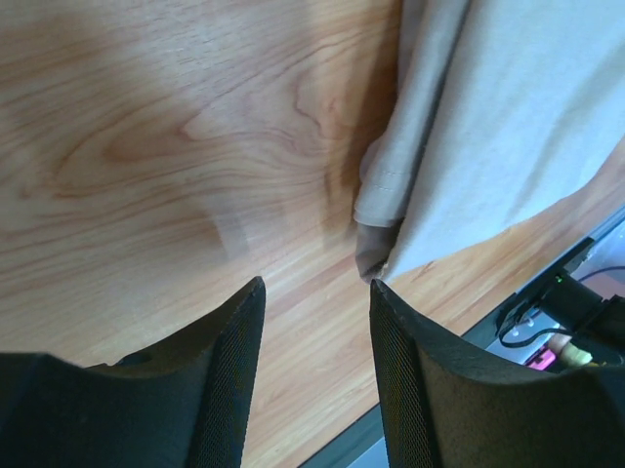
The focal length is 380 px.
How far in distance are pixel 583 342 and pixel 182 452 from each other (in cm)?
55.4

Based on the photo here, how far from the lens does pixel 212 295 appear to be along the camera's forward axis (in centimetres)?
16.4

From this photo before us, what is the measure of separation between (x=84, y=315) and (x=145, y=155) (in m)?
0.063

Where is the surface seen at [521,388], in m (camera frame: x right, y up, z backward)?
(0.022, -0.017, -0.042)

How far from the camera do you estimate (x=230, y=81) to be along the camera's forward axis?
114 millimetres

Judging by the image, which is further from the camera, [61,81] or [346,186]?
[346,186]

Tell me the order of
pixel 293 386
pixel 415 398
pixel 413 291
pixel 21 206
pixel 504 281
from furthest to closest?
pixel 504 281
pixel 413 291
pixel 293 386
pixel 21 206
pixel 415 398

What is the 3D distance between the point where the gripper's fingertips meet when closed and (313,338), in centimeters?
10.2

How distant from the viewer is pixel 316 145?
14.9 cm

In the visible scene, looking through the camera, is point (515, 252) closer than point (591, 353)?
Yes

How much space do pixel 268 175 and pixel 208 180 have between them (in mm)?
23

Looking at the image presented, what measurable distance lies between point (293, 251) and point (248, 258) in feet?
0.077

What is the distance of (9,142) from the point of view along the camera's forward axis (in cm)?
9.1

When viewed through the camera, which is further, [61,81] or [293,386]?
[293,386]

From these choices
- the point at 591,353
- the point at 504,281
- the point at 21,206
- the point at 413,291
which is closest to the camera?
the point at 21,206

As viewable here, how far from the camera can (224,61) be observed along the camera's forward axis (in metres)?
0.109

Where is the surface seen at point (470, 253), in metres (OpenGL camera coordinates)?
(0.125, -0.014, -0.315)

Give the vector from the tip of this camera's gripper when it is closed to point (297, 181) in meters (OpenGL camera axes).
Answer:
(-0.008, 0.043, -0.005)

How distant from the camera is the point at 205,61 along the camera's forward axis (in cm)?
10.6

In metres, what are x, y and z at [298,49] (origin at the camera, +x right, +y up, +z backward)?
(-0.007, 0.060, -0.120)

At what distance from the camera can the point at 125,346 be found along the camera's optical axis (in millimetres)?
151

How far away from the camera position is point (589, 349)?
0.474 m

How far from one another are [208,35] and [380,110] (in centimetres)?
7.8

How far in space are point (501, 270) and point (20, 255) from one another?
40.2 centimetres

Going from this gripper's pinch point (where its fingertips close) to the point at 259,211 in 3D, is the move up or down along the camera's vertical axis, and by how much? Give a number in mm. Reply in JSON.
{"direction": "up", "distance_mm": 31}

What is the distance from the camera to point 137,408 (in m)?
0.049

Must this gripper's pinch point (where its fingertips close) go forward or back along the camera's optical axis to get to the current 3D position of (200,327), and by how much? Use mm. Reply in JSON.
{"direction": "back", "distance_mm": 54}
